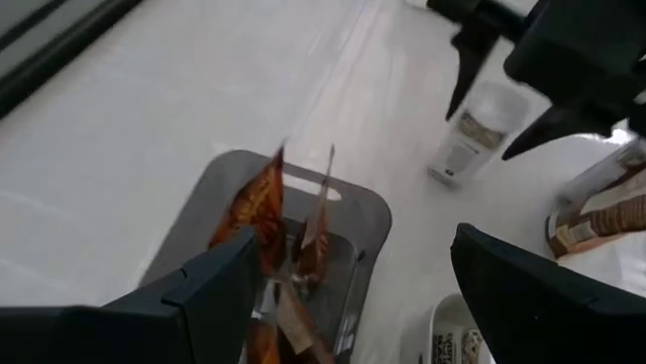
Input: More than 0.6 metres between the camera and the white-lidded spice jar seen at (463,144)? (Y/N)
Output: N
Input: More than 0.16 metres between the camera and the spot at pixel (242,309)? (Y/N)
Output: N
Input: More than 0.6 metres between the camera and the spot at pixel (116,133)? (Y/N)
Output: N
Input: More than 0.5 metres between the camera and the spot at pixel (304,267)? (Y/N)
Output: N
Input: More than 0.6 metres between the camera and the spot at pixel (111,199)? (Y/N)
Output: N
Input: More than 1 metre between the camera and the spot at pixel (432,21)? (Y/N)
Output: N
